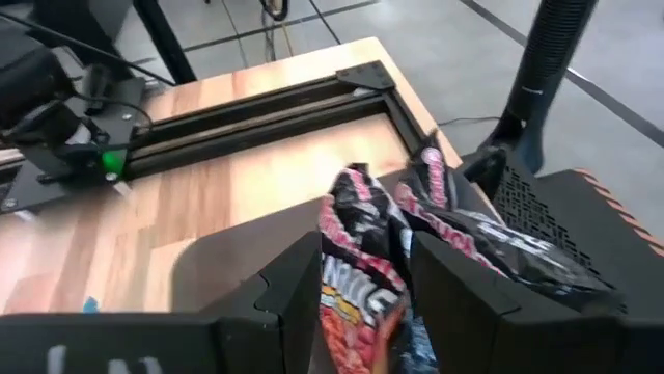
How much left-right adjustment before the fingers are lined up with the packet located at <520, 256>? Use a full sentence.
Measured sideways from the fingers, the position of the packet located at <520, 256> is 7.5 centimetres right.
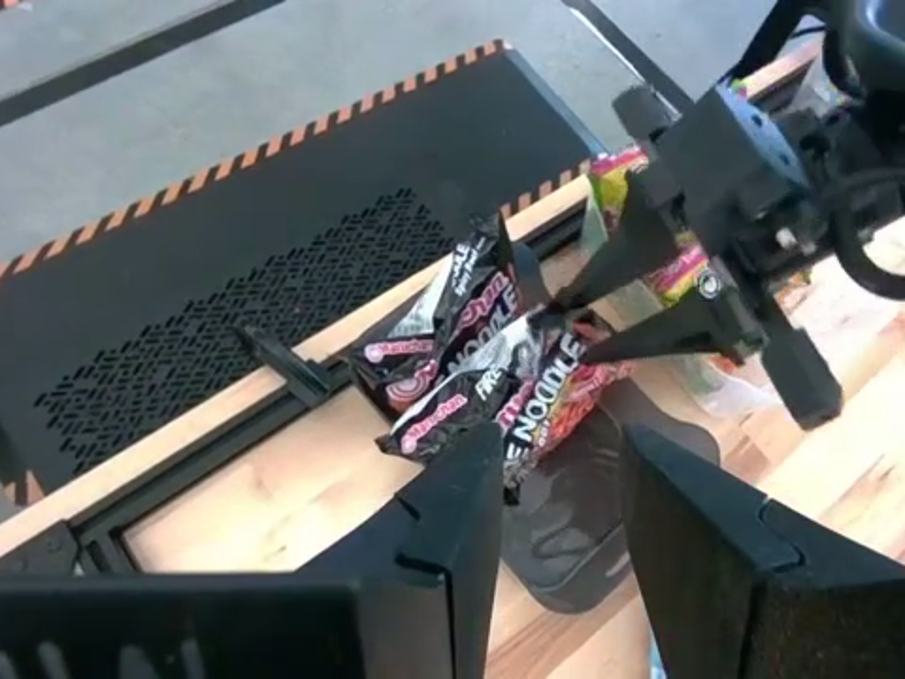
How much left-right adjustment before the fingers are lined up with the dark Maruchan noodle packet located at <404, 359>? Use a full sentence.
Measured sideways from the fingers, the position of the dark Maruchan noodle packet located at <404, 359> is 6.6 centimetres left.
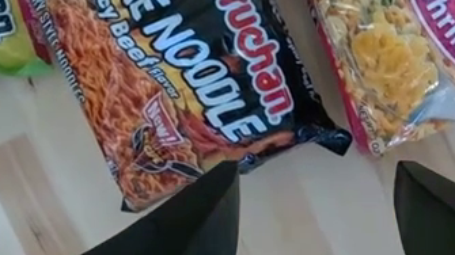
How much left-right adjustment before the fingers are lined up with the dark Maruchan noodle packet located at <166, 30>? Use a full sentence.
Measured sideways from the fingers, the position of the dark Maruchan noodle packet located at <166, 30> is 5.9 centimetres left.
